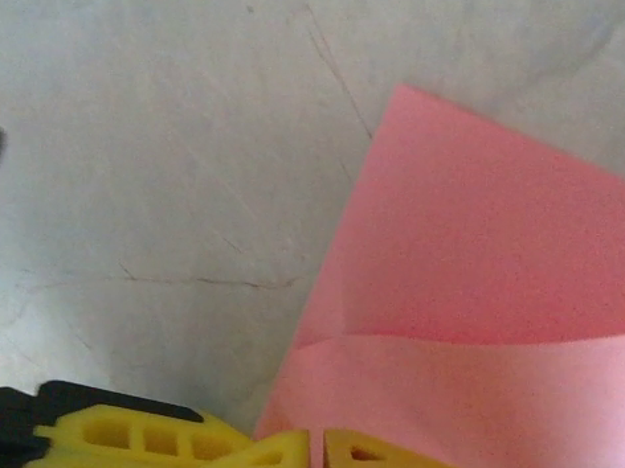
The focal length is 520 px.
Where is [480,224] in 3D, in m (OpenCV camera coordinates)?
(0.030, -0.002, 0.092)

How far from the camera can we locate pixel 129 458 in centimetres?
10.3

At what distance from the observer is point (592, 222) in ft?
0.27

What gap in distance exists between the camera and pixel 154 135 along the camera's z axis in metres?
0.14

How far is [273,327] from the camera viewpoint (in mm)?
124

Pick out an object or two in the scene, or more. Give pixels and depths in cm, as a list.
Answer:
- paper (526, 287): 8.9 cm

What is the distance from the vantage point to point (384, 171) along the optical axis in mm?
102

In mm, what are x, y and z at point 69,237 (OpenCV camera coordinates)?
(-81, 1, 172)

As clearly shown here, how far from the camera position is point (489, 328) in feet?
0.30

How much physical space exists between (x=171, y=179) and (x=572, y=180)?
0.10 meters

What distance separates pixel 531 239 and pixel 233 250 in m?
0.07

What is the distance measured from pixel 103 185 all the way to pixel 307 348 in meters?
0.08

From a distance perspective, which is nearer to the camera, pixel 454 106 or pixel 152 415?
pixel 454 106

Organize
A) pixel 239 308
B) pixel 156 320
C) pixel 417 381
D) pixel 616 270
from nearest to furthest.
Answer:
pixel 616 270, pixel 417 381, pixel 239 308, pixel 156 320

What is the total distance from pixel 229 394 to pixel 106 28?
10.6 centimetres

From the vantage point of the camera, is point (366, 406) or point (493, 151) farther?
point (366, 406)

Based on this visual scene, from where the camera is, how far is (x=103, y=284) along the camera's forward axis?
0.16m

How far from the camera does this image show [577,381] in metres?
0.09
